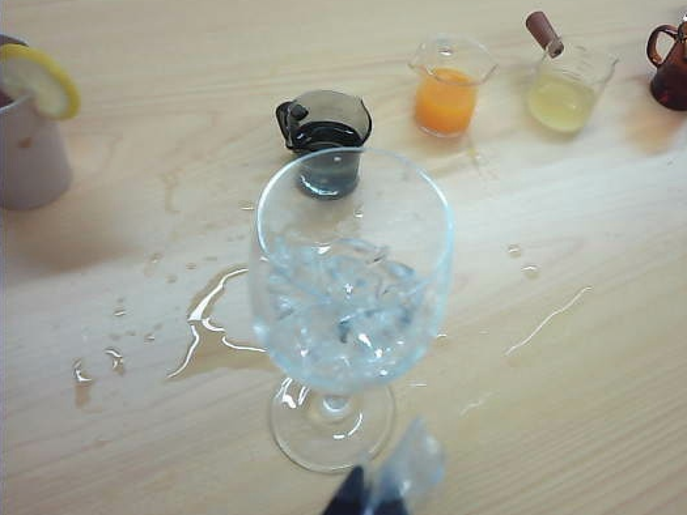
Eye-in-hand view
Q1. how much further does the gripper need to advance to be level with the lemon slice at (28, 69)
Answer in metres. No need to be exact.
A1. 0.27 metres

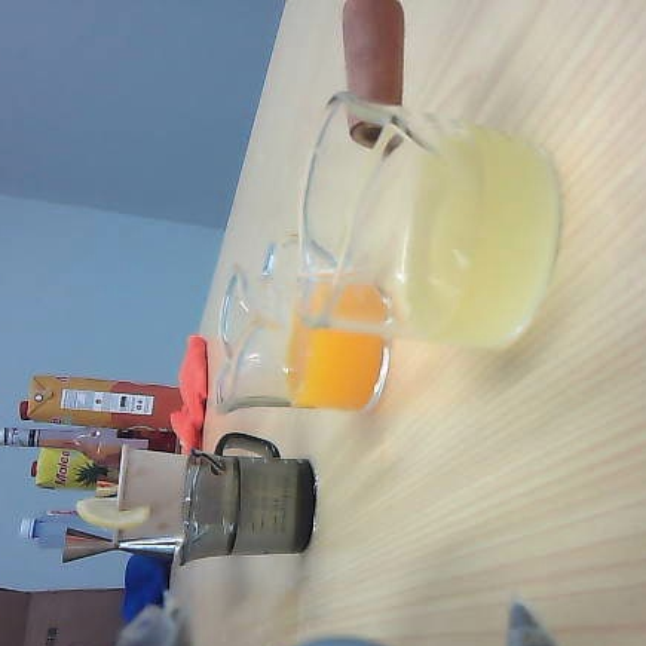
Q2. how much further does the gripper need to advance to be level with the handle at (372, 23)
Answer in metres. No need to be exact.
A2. 0.15 metres

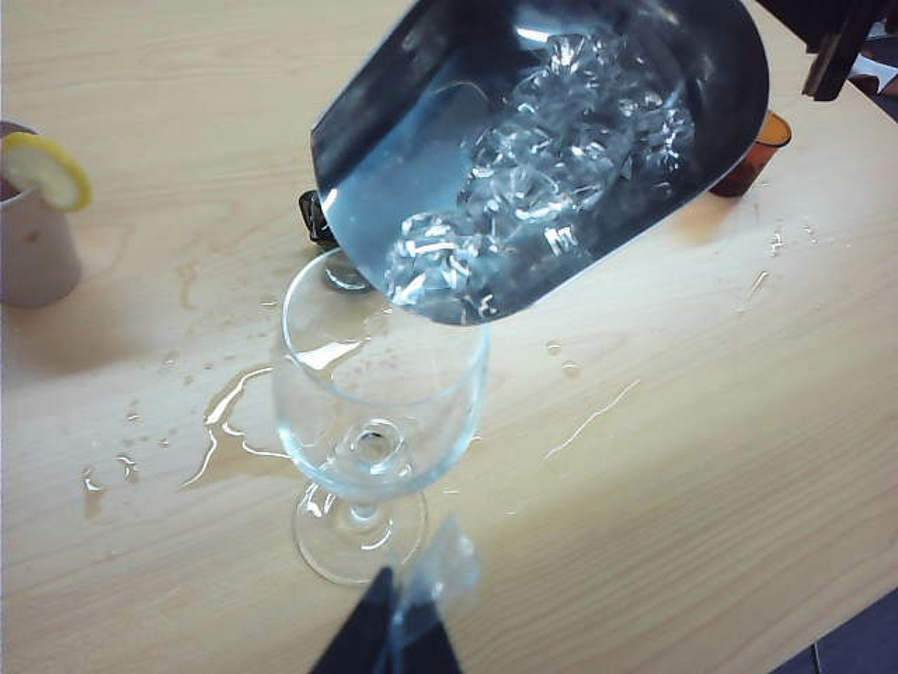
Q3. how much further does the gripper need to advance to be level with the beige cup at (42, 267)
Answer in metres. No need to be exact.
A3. 0.29 metres

